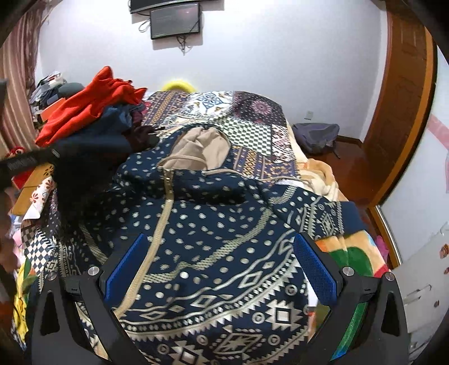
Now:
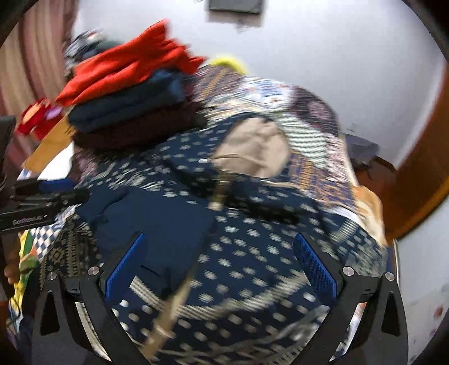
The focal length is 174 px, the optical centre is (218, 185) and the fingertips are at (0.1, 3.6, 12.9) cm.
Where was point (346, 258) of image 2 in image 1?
[287, 215]
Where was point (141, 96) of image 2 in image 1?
[99, 129]
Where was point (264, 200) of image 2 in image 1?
[203, 186]
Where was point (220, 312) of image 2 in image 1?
[176, 274]
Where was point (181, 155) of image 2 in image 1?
[137, 168]
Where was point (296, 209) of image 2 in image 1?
[235, 188]
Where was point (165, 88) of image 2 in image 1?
[116, 120]
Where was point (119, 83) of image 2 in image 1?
[82, 122]
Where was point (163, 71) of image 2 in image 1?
[113, 106]
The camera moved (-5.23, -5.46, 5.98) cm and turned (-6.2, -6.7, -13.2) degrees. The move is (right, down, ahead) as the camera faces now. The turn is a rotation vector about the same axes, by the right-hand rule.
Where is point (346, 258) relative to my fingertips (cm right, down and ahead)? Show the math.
Same point in image 1: (287, 215)
Lens distortion: too large to triangulate
Depth by eye: about 17.2 cm
Right of the camera: about 17.2 cm
Down from the camera: about 9.8 cm
From the fingertips = (right, down, depth) - fingertips = (17.2, 9.8, 17.2) - (0.1, 3.6, 12.9) = (17.1, 6.2, 4.3) cm
Between the fingers? no
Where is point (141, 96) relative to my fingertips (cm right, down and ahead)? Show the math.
Same point in image 1: (99, 129)
Lens distortion: too large to triangulate
Depth by eye: about 23.5 cm
Right of the camera: about -12.6 cm
Down from the camera: about -14.5 cm
From the fingertips = (right, down, depth) - fingertips = (-12.6, -14.5, 23.5) - (0.1, 3.6, 12.9) = (-12.7, -18.1, 10.6) cm
Between the fingers? no
